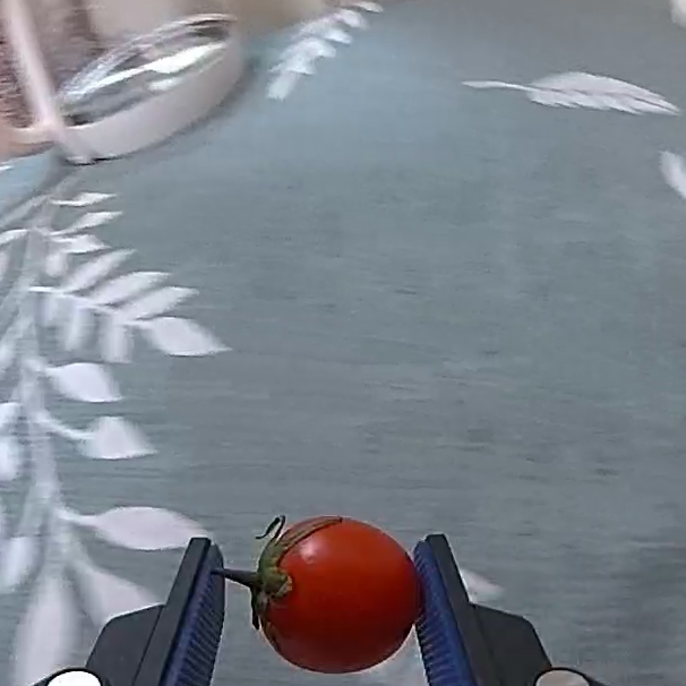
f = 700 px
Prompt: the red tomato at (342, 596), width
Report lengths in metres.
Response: 0.029 metres

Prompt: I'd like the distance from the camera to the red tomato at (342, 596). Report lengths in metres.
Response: 0.106 metres

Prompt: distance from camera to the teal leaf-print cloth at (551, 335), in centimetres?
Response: 20.7 centimetres

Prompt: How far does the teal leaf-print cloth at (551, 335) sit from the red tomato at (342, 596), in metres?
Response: 0.131 metres

